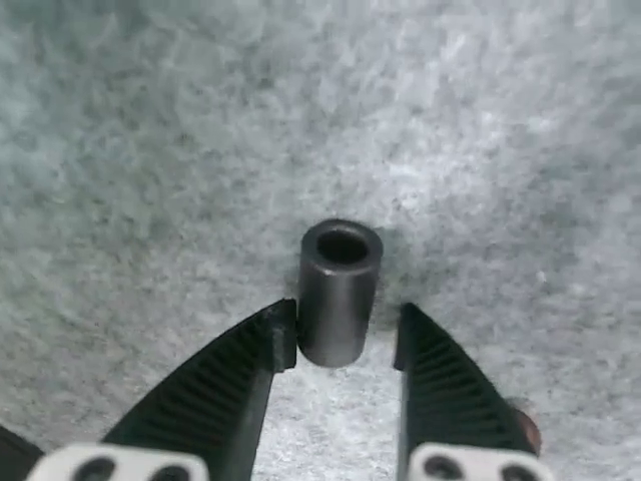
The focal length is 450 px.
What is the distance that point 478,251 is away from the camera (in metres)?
0.106

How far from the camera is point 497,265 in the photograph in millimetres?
108

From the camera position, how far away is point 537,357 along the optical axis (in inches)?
5.05

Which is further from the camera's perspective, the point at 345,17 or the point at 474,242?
the point at 474,242

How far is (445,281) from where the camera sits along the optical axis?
113mm

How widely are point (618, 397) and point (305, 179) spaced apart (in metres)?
0.117

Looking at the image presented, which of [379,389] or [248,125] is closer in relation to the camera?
[248,125]

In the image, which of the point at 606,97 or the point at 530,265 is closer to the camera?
the point at 606,97

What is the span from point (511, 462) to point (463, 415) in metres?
0.014

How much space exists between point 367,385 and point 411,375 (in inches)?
1.94

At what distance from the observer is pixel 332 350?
0.352 feet

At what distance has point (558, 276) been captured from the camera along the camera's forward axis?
10.8 cm

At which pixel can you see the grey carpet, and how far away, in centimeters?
(151,150), 9.7 centimeters

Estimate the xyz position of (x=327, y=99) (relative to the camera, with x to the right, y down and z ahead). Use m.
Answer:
(-0.001, -0.027, 0.086)

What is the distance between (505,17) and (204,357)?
9.0 cm

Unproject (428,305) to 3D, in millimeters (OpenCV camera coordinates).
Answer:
(26, 17, 119)

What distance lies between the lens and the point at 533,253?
0.343 feet

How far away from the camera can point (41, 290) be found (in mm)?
130
